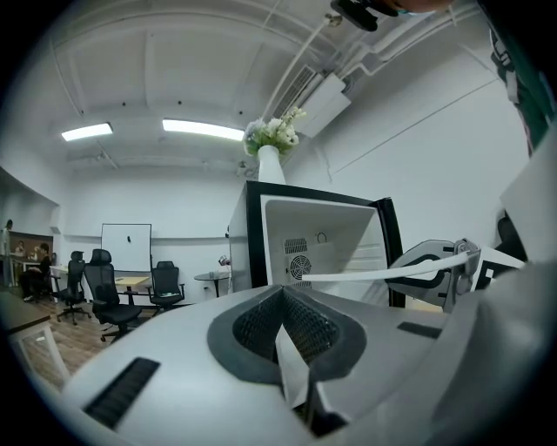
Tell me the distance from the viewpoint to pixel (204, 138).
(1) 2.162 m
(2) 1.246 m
1
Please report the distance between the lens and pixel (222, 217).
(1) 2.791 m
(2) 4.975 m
1
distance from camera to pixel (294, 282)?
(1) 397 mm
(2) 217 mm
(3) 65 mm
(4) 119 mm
1
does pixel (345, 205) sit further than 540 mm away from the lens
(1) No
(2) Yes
1
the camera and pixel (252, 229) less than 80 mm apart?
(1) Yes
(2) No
2
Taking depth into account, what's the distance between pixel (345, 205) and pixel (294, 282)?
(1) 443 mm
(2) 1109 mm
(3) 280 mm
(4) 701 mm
3
